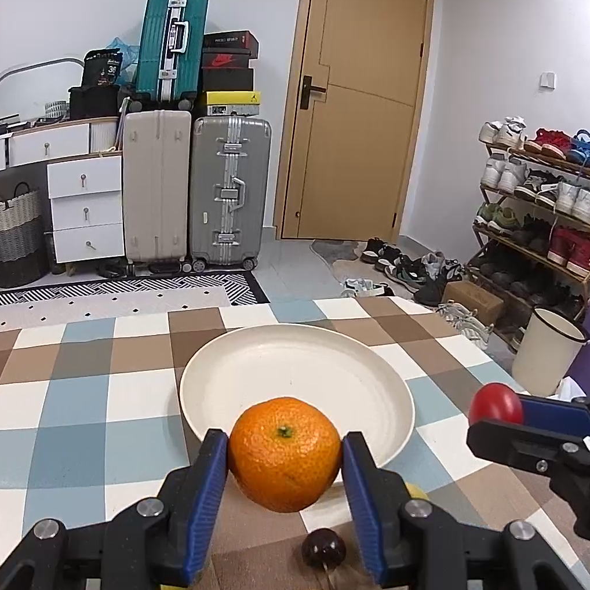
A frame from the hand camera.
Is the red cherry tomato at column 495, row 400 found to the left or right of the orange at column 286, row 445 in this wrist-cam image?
right
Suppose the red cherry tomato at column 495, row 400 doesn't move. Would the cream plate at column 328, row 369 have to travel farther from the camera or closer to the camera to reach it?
closer
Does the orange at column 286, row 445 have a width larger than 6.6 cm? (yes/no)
no
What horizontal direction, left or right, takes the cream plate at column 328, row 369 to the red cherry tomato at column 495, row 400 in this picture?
right
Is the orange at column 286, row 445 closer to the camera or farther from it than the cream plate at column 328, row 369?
closer
